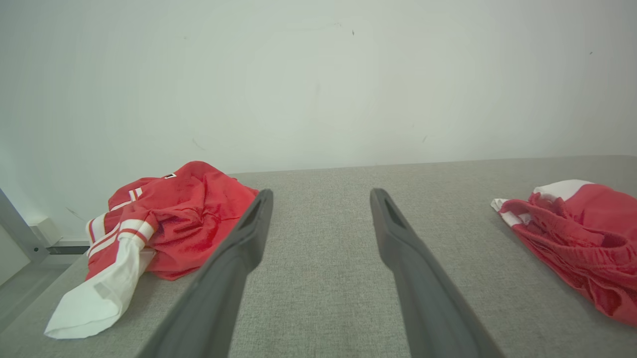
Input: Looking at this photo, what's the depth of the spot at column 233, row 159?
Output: 64.1 centimeters
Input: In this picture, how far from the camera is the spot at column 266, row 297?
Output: 22.6 centimeters
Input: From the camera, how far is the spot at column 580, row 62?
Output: 53.8 centimeters
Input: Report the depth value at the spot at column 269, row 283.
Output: 23.9 centimeters
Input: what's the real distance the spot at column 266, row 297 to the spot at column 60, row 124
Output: 78.0 centimeters
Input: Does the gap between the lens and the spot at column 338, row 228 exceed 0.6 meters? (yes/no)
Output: no
